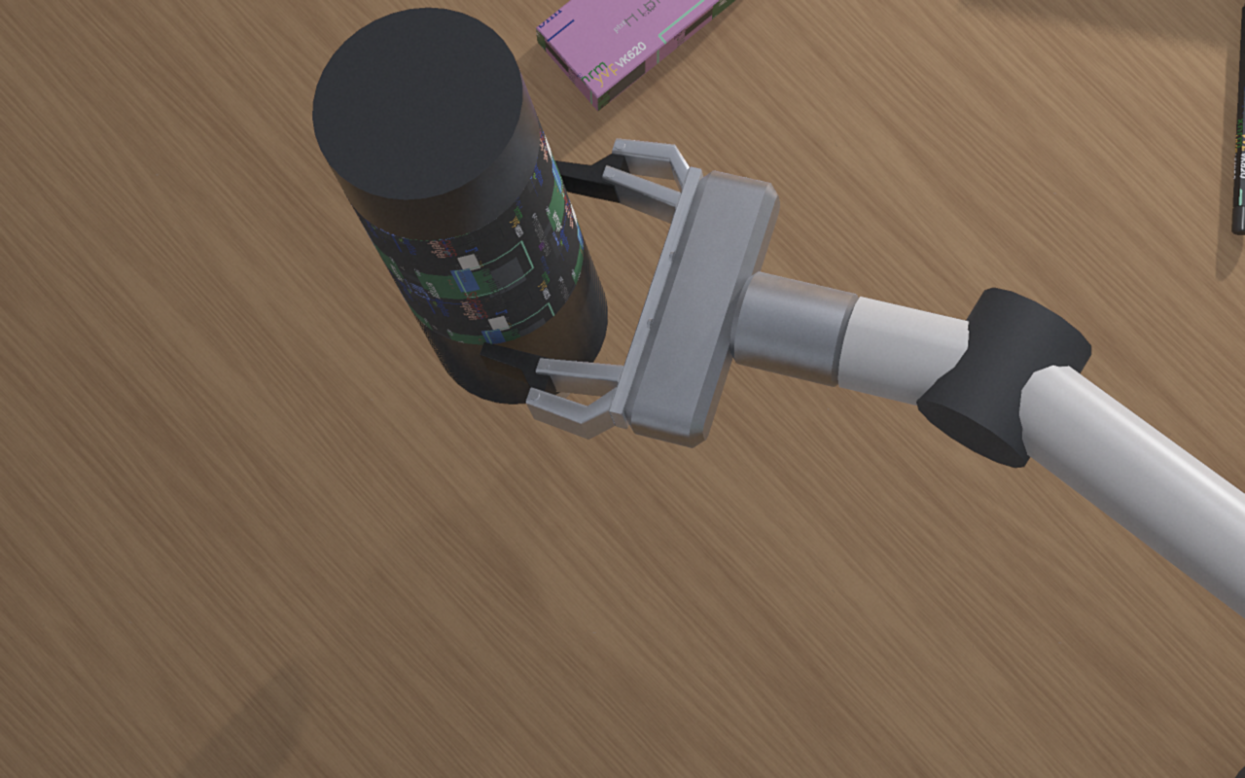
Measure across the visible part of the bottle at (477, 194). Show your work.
Physical size ≈ 8.5 cm
Endpoints: (378, 251), (551, 154)
Size in the image = √((551 - 378)² + (251 - 154)²) = 198 px
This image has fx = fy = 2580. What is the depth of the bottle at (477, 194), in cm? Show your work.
Depth = focal length · physical size / size in the image = 2580 · 8.5 / 198 = 110.8 cm
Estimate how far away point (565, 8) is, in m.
1.41
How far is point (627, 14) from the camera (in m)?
1.41
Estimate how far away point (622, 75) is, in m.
1.40
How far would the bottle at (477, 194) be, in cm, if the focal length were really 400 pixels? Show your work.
Depth = focal length · physical size / size in the image = 400 · 8.5 / 198 = 17.2 cm
